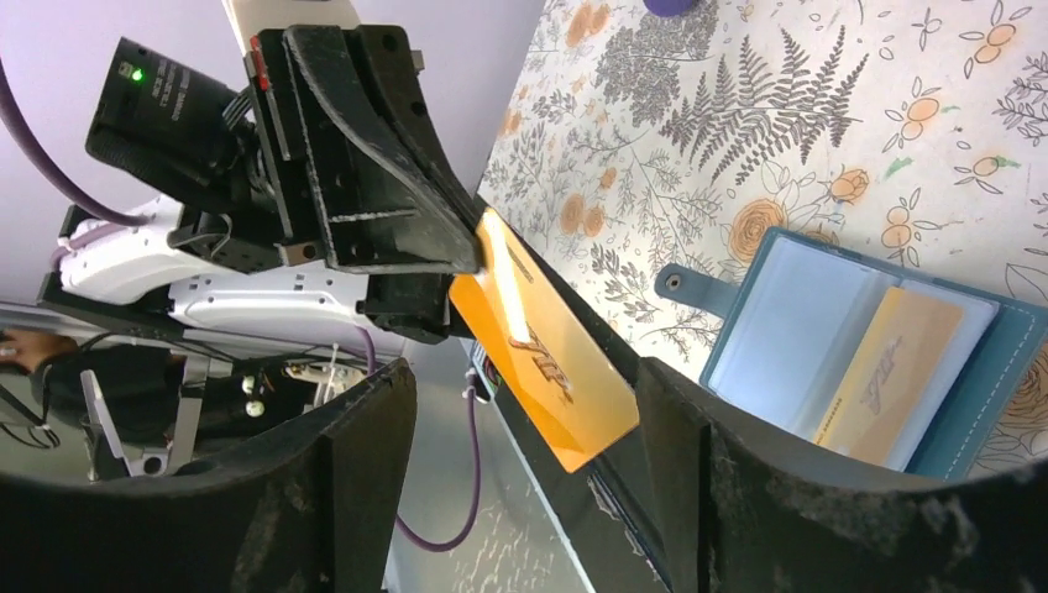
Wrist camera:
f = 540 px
> Which side of the image, right or left, is nearer to the wallet? Format: JSON
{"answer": "right"}
> If the image were wrongly displayed as its mirror image, which way would one look from the yellow-gold credit card at (572,392) to find the wallet, right or left? Format: JSON
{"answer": "left"}
> Suppose you stand behind the camera facing the same way. Which shoulder, right or left, is the blue card holder at (1002,357) closer to? Format: JSON
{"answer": "right"}
